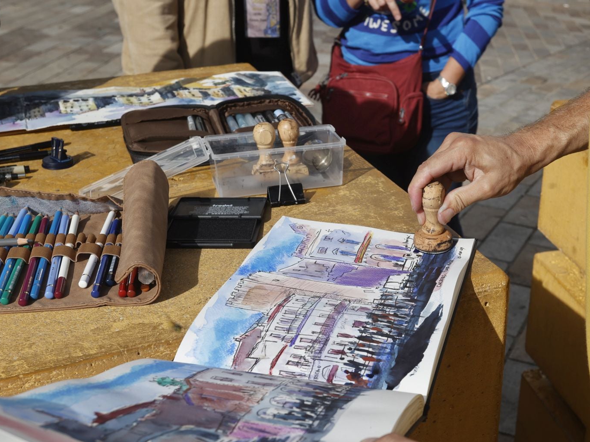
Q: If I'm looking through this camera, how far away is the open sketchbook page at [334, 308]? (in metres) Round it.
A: 0.73 m
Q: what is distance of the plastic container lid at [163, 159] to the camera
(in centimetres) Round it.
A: 94 cm
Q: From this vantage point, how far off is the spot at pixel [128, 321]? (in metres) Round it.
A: 0.74 m
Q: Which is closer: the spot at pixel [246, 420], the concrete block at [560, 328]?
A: the spot at pixel [246, 420]
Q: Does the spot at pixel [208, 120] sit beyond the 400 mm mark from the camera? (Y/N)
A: Y
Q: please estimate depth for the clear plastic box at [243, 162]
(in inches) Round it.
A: 36 in
